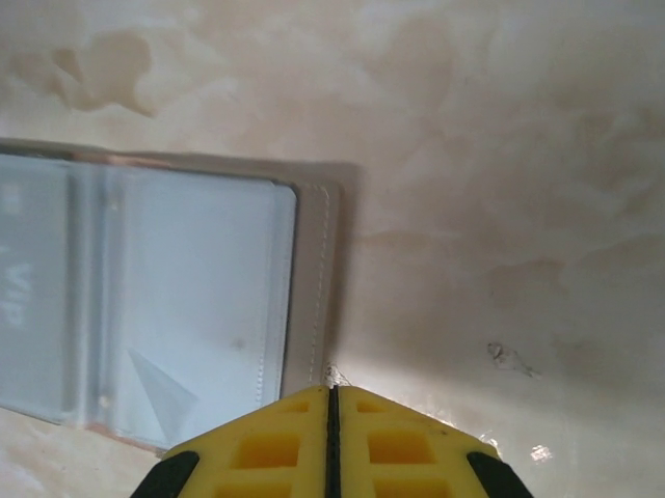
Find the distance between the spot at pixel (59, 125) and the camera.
14.6 cm.

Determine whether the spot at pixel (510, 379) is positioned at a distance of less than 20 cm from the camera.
Yep.

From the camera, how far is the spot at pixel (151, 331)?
13.5 cm.

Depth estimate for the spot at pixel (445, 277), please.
11.8 cm.

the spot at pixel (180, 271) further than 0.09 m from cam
Yep.

